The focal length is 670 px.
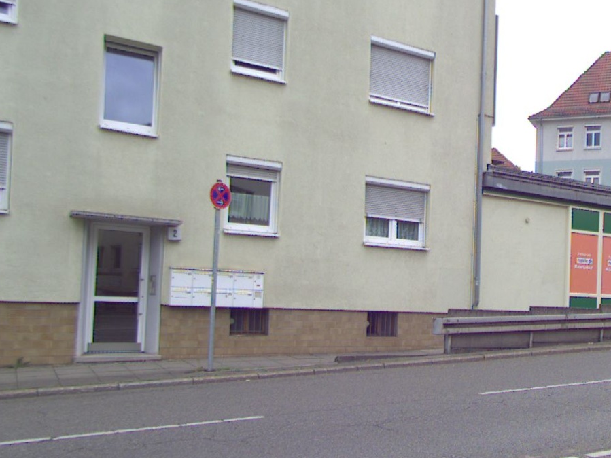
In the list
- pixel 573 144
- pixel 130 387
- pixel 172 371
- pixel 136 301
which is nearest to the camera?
pixel 130 387

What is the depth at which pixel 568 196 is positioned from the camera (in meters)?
16.5

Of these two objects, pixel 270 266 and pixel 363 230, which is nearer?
pixel 270 266

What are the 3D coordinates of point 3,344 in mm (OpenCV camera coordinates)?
(-4721, 1798, 11535)

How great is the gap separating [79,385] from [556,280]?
456 inches

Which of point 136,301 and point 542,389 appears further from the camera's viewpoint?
point 136,301

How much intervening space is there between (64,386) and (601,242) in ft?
43.9

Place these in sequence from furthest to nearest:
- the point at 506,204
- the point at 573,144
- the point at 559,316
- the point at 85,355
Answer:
the point at 573,144
the point at 506,204
the point at 559,316
the point at 85,355

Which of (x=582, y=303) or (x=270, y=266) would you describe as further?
(x=582, y=303)

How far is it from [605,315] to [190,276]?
9.03m

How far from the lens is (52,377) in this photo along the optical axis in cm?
995

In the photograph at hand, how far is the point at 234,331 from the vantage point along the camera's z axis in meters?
12.9

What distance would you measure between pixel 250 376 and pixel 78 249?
3805 millimetres

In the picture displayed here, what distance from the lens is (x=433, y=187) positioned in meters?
14.9

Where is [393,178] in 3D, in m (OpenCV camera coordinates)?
(1.91, -1.05, 14.47)

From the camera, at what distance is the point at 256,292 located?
13.0m

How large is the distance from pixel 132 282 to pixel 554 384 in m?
7.58

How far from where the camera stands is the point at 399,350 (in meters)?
12.3

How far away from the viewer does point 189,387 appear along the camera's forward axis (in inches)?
372

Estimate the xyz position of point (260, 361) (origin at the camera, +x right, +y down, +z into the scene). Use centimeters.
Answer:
(-74, 220, 1173)

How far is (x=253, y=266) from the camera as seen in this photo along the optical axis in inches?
516

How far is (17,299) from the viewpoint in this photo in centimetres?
1162

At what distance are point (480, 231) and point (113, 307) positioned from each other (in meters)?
8.14
